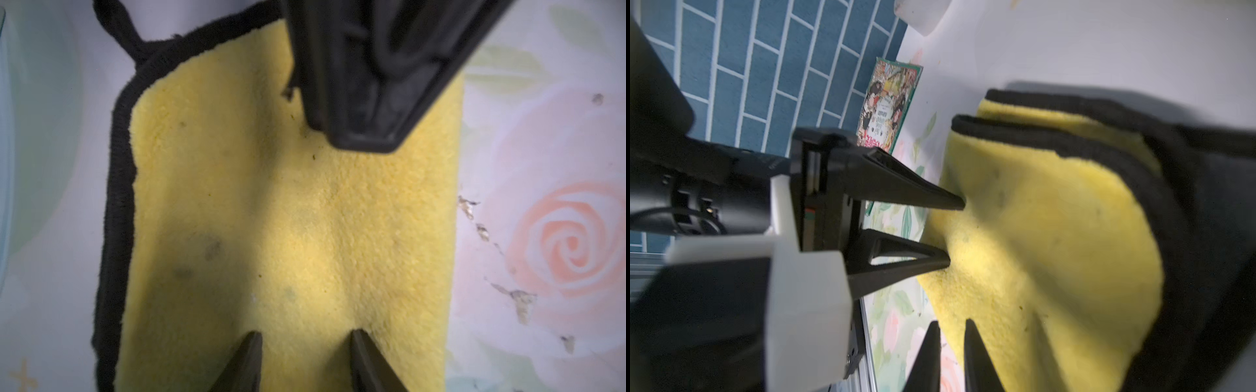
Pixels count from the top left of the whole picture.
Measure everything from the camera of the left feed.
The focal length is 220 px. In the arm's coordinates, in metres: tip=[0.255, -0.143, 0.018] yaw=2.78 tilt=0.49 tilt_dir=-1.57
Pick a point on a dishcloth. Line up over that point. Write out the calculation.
Dishcloth: pixel (287, 221)
Going straight down, the gripper lands at: (307, 329)
Error right in the picture ≈ -0.007 m
Error up in the picture ≈ 0.044 m
Picture right, in the arm's axes = (cos(yaw), sin(yaw)) = (cos(2.78), sin(2.78)) = (-0.935, 0.354)
Picture up, in the arm's axes = (-sin(yaw), cos(yaw)) = (-0.354, -0.935)
Move = error right × picture right + error up × picture up = -0.007 × (-0.935, 0.354) + 0.044 × (-0.354, -0.935) = (-0.009, -0.044) m
Goal = tip + move = (0.255, -0.143) + (-0.009, -0.044) = (0.246, -0.187) m
Distance to move = √((-0.009)² + (-0.044)²) = 0.045 m
Lined up to begin with (within 0.02 m)? 0.045 ≥ 0.02, so no
